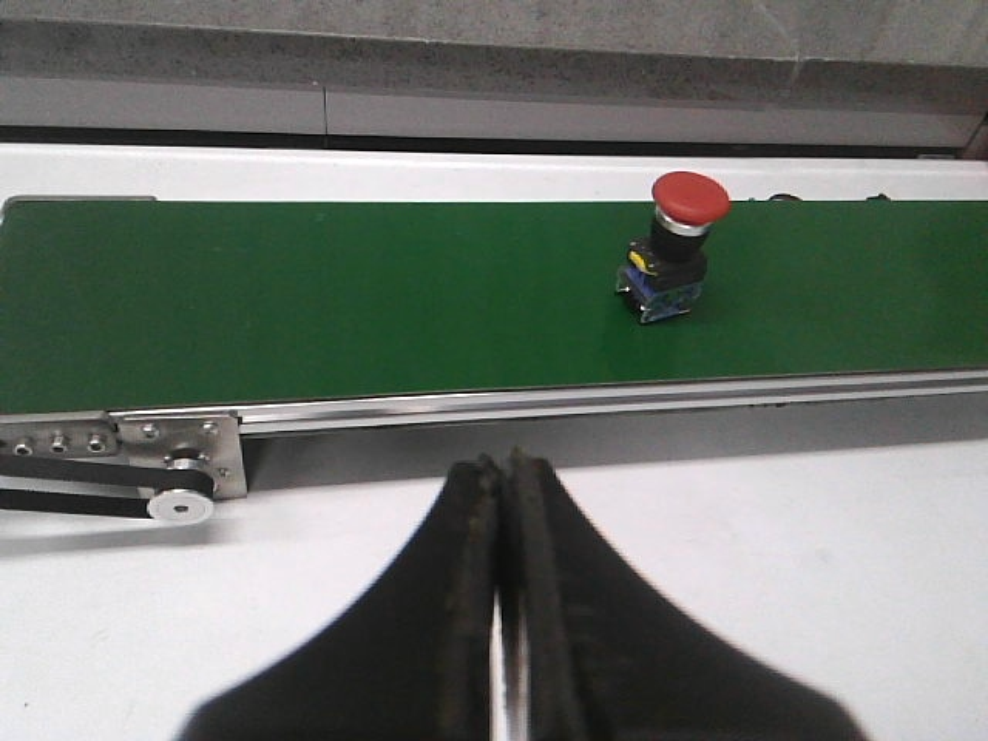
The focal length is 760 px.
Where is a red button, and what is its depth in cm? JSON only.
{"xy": [690, 199], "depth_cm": 36.4}
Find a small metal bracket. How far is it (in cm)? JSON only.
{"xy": [165, 440], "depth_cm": 34.3}
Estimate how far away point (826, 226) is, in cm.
48.6
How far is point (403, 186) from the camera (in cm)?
58.0
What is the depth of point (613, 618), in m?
0.073
